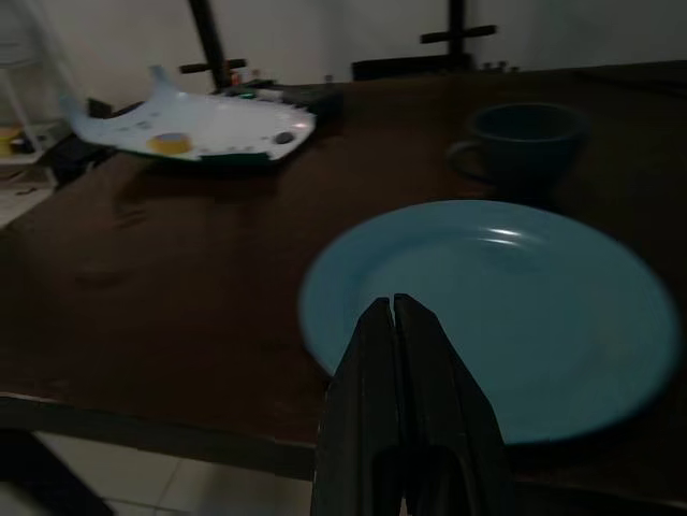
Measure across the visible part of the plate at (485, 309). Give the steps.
Physical size ≈ 19.6 cm
Opposite edges: (328, 248), (666, 381)
Size in the image = √((666 - 328)² + (381 - 248)²) = 363 px
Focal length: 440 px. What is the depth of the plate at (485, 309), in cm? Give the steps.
Depth = focal length × physical size / size in the image = 440 × 19.6 / 363 = 23.8 cm
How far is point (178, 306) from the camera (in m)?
0.303
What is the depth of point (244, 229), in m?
0.380
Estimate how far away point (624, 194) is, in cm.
35.6
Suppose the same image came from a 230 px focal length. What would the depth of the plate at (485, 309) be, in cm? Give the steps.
Depth = focal length × physical size / size in the image = 230 × 19.6 / 363 = 12.4 cm
